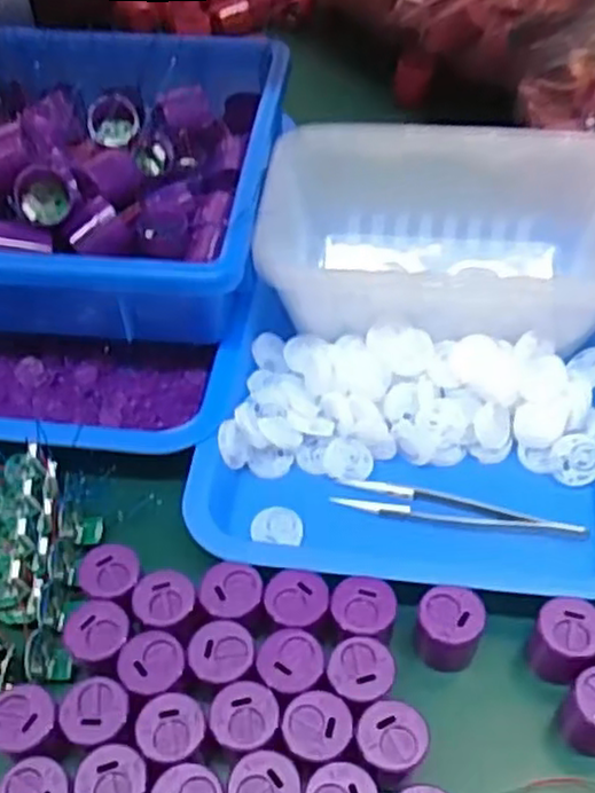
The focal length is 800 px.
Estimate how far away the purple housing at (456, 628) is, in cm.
36.0
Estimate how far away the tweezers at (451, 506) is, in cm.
40.5
